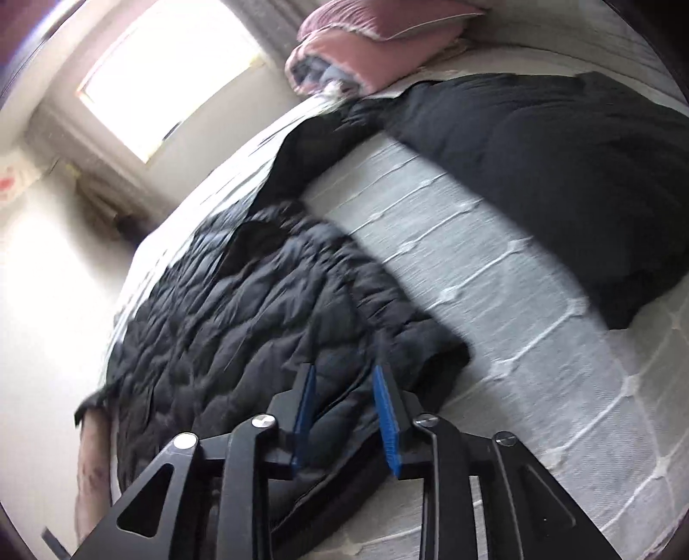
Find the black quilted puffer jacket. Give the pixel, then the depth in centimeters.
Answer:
(241,323), 26.1 centimeters

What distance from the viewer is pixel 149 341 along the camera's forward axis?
0.384m

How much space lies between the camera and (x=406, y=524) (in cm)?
12.0

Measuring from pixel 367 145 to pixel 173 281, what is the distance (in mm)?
460

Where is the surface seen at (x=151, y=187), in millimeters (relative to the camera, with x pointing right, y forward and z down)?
(-1917, 1969, -1166)

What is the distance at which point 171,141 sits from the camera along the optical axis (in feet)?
5.896

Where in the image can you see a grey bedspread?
(495, 302)

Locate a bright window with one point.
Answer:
(172, 73)

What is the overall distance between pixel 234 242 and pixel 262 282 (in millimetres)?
116

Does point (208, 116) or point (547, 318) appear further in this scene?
point (208, 116)

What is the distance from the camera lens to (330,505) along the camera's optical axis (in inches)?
5.48

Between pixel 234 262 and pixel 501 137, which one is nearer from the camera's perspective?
pixel 501 137

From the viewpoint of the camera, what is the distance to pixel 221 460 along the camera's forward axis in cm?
6.2

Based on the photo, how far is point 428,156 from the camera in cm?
27.5

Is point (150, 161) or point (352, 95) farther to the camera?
point (150, 161)

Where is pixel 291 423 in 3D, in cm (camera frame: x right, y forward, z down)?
(-1.7, 7.7, 3.8)

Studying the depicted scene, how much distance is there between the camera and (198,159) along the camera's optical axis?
6.662 ft

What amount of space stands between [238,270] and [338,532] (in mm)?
315

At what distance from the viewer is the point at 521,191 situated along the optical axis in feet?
0.508
